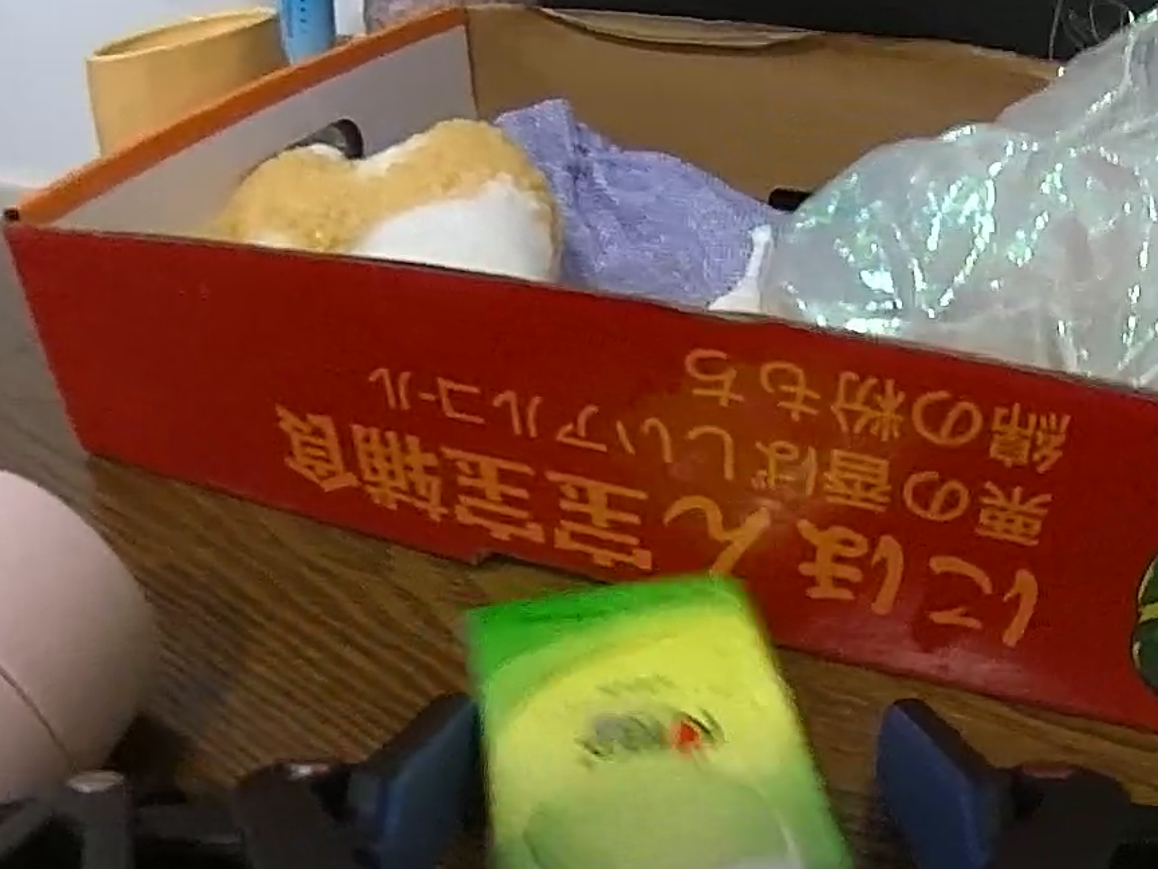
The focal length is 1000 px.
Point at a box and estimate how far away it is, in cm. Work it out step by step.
Location: (662, 822)
Edge pixels: (488, 797), (809, 755)
Size in pixels = sqrt((809 - 488)^2 + (797 - 755)^2) = 324 px
Physical size ≈ 4.3 cm
Distance from the camera = focal length * physical size / size in pixels = 1000 * 4.3 / 324 = 13.3 cm
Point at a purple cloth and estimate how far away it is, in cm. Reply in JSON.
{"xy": [648, 223], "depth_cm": 30.9}
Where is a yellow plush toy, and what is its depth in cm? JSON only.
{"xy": [453, 199], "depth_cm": 23.5}
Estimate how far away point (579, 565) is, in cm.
19.4
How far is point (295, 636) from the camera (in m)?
0.191
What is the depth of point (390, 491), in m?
0.201
